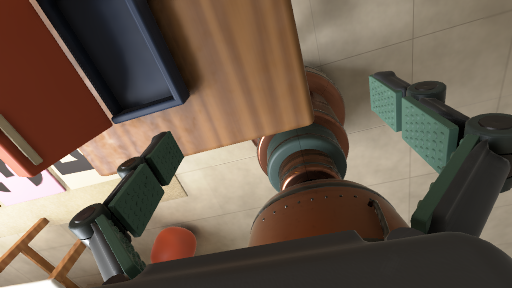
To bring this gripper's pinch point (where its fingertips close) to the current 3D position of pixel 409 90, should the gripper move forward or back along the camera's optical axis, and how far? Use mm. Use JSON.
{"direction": "back", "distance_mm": 51}

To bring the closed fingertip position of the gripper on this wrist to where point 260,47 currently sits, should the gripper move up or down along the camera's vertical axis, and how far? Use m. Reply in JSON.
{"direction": "up", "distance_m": 0.173}

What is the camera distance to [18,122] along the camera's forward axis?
0.380m

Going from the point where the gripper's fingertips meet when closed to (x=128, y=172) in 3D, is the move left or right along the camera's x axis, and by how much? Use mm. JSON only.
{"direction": "left", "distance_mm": 81}

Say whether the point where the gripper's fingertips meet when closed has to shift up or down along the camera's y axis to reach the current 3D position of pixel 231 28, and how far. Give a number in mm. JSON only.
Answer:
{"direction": "up", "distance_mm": 202}

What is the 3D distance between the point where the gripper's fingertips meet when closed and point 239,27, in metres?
0.355

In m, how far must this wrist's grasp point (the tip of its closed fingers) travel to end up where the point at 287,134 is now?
0.726

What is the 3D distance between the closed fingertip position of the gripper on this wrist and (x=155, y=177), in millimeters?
84

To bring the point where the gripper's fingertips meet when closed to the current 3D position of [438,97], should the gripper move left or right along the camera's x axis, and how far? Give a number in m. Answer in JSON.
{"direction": "right", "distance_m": 0.076}

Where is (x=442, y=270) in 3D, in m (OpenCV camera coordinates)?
(0.028, 0.019, 0.036)

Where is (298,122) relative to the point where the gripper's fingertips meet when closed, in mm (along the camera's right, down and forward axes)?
(90, -33, 387)

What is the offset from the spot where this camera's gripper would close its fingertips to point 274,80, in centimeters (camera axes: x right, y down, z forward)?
(3.1, -11.7, 33.9)

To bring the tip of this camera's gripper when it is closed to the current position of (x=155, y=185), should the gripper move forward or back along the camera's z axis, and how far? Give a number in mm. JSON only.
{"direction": "back", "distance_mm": 24}

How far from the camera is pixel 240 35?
1.525ft

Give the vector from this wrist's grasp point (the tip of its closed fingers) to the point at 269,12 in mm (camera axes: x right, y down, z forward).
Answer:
(17, -224, 274)

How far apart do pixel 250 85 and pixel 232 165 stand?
1146 millimetres

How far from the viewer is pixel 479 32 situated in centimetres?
116.1

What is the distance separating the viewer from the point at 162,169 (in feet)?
0.509

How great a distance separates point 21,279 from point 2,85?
3.230 metres

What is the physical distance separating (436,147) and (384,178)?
1.746 meters
